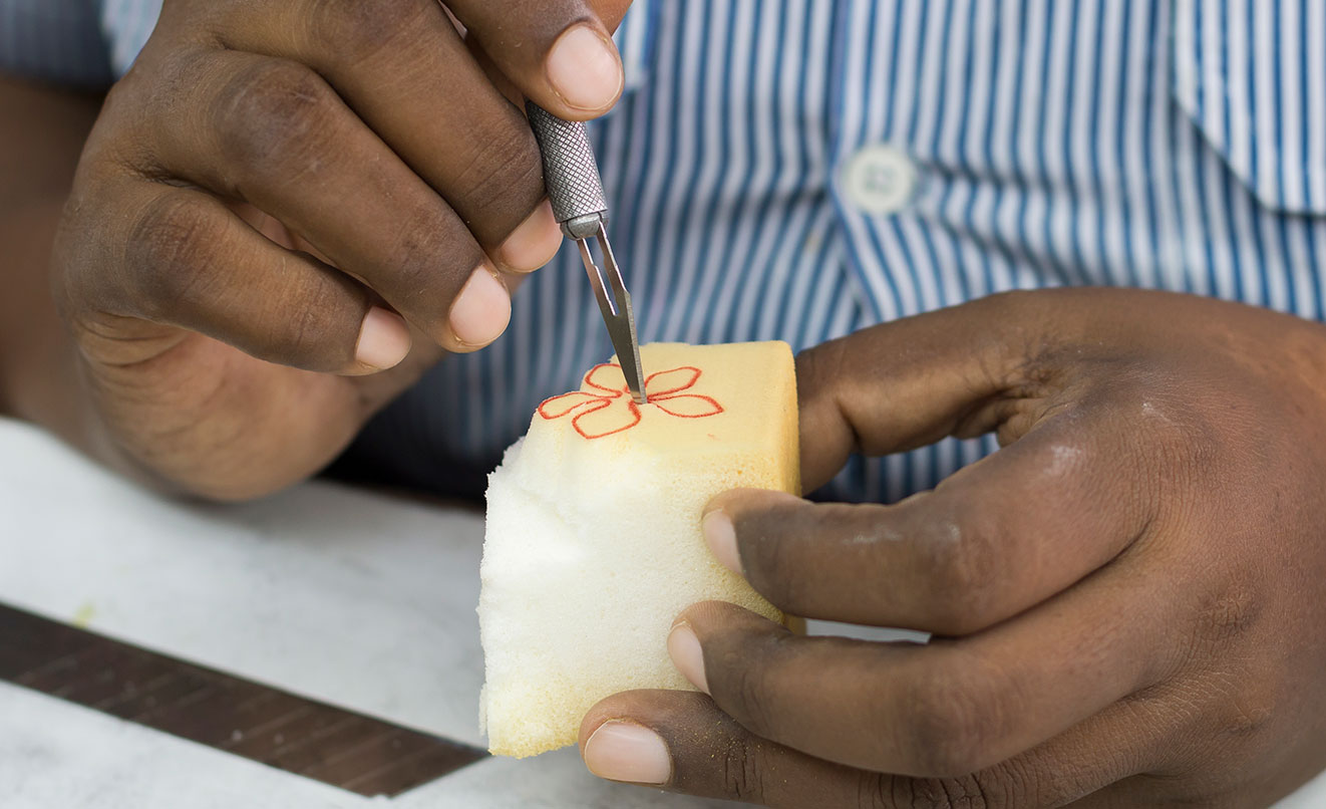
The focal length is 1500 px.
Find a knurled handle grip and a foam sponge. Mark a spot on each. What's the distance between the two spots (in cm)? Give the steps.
Knurled handle grip: at (569, 173), depth: about 22.4 cm
Foam sponge: at (622, 529), depth: about 22.1 cm
Difference across the image: about 5.3 cm
Depth difference = 22.4 - 22.1 = 0.3 cm
Total distance = sqrt(difference across the image^2 + depth difference^2) = sqrt(5.3^2 + 0.3^2) = 5.3 cm
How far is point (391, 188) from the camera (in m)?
0.215
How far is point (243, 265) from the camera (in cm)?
22.0
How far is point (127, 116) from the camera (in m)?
0.227
